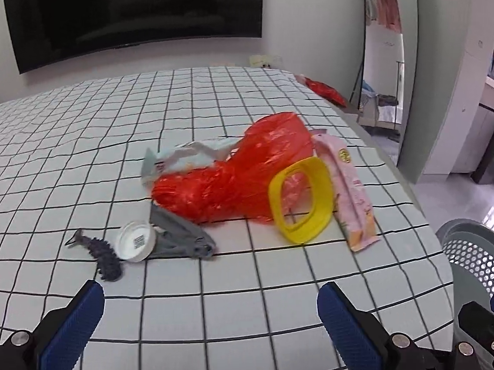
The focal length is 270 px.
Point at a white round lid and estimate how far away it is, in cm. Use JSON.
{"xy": [136, 241], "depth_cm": 23.0}
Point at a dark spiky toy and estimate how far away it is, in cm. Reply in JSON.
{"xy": [105, 259], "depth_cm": 21.3}
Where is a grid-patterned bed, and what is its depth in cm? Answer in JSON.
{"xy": [37, 187], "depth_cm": 30.7}
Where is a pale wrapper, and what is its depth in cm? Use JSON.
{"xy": [185, 157], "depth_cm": 25.6}
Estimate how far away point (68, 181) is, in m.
0.31
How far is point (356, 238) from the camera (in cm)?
22.2
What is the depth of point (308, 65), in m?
1.32
